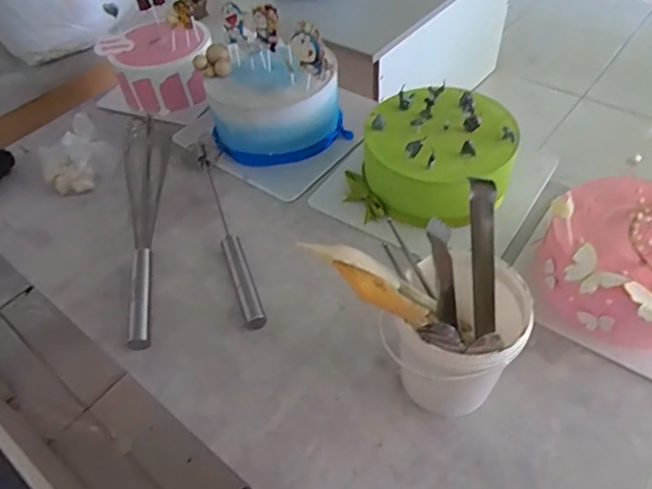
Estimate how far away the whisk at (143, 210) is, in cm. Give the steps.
Opposite edges: (152, 118), (127, 344)
Actual span ≈ 31.3 cm
Span in pixels = √((152 - 127)² + (344 - 118)²) = 227 px
Focal length ≈ 500 px
Depth = focal length × actual span / span in pixels = 500 × 31.3 / 227 = 68.9 cm
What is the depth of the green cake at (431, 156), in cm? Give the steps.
Opposite edges: (363, 145), (519, 145)
Actual span ≈ 20.8 cm
Span in pixels = 519 - 363 = 156 px
Depth = focal length × actual span / span in pixels = 500 × 20.8 / 156 = 66.7 cm
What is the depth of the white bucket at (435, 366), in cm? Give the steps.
Opposite edges: (402, 384), (524, 279)
Actual span ≈ 15.1 cm
Span in pixels = √((524 - 402)² + (384 - 279)²) = 161 px
Depth = focal length × actual span / span in pixels = 500 × 15.1 / 161 = 46.9 cm
